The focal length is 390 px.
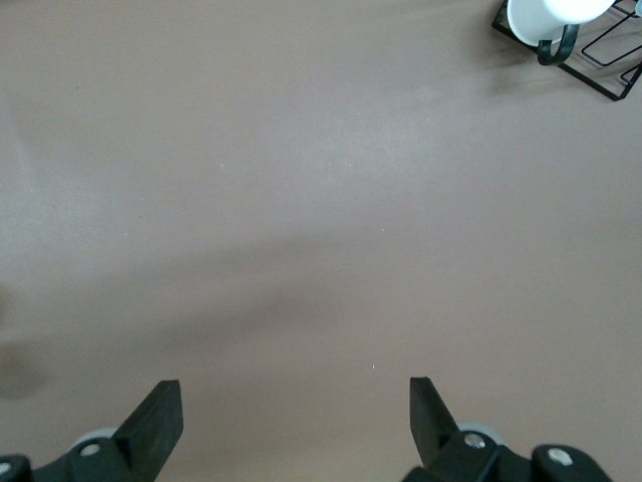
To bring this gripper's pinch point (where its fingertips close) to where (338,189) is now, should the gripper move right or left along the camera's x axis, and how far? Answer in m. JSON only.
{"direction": "right", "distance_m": 0.034}

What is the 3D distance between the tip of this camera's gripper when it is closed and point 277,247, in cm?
45.1

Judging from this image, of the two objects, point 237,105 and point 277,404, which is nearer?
point 237,105

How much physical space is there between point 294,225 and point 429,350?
29.9 centimetres

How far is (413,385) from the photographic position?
0.14 metres

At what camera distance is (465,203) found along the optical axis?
597 mm

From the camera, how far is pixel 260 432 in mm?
652

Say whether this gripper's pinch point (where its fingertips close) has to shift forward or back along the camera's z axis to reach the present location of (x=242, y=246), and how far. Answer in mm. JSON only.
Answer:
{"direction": "forward", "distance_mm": 444}

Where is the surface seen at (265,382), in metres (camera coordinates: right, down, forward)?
(-0.096, 0.230, 0.640)

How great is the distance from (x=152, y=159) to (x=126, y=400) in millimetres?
400

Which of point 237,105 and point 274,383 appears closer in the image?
point 237,105

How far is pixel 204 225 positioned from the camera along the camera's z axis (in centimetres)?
60.3

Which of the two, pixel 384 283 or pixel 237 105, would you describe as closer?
pixel 237 105

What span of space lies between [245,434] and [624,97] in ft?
2.61

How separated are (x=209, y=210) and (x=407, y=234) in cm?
31.0

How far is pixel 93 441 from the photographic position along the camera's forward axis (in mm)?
110

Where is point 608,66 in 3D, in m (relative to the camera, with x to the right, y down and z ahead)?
(0.418, -0.258, 0.565)

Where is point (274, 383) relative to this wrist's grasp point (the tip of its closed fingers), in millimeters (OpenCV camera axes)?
(-70, 172, 476)

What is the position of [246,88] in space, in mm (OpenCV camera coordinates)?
(-115, -228, 574)

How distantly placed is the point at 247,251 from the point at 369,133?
261mm

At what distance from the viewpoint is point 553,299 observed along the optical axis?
0.62 m

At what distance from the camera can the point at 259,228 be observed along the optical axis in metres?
0.60

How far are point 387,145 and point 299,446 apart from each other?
517mm

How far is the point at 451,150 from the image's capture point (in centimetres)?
58.6

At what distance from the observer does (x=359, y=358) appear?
633 millimetres
